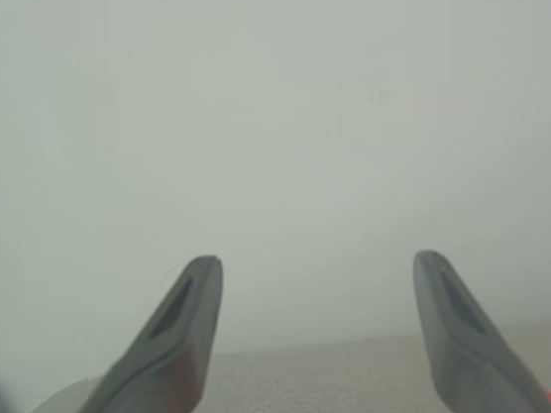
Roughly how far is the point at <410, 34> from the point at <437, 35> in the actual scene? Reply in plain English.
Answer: I get 1.3 in.
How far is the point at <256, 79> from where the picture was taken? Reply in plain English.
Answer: 25.3 in from the camera.
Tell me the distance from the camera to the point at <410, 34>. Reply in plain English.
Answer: Roughly 23.8 in.
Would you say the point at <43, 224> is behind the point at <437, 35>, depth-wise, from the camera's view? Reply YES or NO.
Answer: YES
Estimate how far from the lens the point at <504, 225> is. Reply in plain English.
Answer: Estimated at 25.1 in.
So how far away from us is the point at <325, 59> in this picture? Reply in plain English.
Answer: It's about 24.6 in away.
